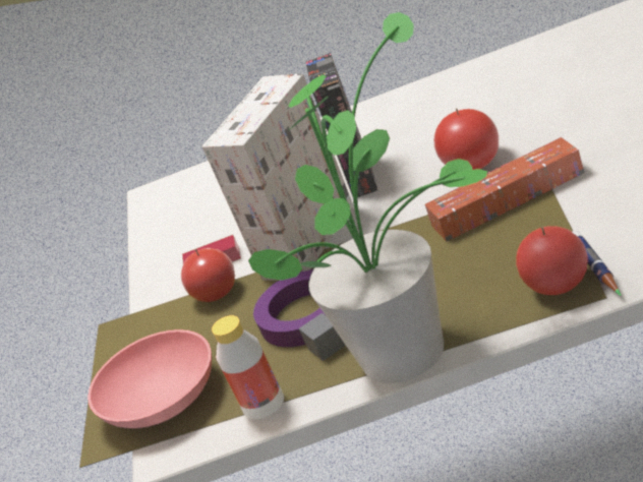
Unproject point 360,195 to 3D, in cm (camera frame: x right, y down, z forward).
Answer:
(5.2, -6.0, 157.0)

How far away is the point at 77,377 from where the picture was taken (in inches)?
110.92

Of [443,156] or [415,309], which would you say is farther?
[443,156]

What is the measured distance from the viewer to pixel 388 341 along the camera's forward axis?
1194 mm

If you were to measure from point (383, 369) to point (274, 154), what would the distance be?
1.035 feet

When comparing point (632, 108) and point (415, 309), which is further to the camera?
point (632, 108)

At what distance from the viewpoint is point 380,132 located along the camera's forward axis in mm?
1178

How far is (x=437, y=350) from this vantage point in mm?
1241

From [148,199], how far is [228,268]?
357 millimetres

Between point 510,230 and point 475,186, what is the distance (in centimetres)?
7.3

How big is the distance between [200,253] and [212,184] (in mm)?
297

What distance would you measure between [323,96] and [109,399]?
18.02 inches

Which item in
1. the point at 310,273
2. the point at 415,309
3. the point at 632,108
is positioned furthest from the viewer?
the point at 632,108

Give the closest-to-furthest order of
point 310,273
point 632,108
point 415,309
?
point 415,309 < point 310,273 < point 632,108

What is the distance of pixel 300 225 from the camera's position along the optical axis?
1.45 metres

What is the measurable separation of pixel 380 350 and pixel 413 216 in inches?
12.79

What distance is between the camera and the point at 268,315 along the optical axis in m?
1.37

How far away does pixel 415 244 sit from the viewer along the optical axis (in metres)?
1.22

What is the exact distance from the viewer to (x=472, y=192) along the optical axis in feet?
4.66

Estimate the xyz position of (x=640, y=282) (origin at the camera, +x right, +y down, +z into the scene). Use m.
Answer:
(0.334, 0.043, 1.242)

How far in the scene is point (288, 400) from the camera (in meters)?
1.27

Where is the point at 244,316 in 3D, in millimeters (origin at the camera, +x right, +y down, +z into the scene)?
(-93, 92, 1431)
